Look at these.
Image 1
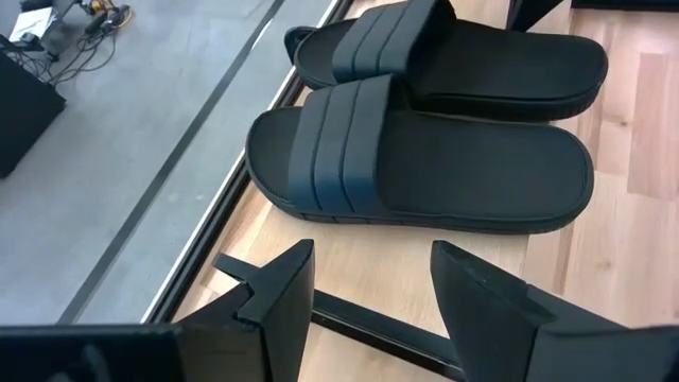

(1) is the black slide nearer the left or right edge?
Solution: Right
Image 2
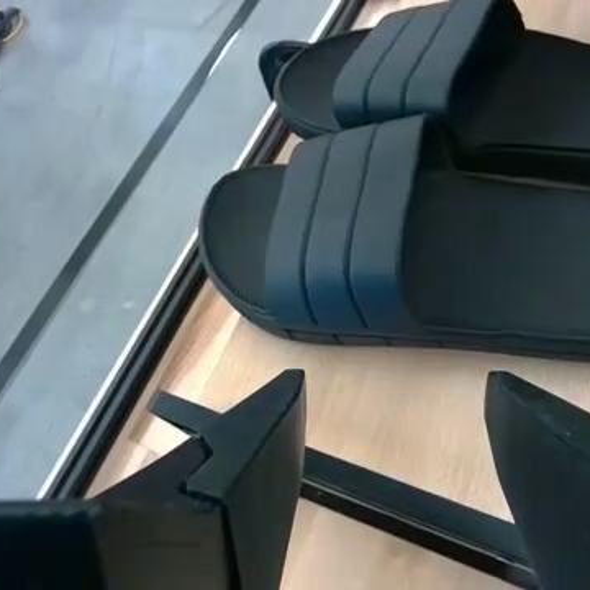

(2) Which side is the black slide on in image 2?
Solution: Right
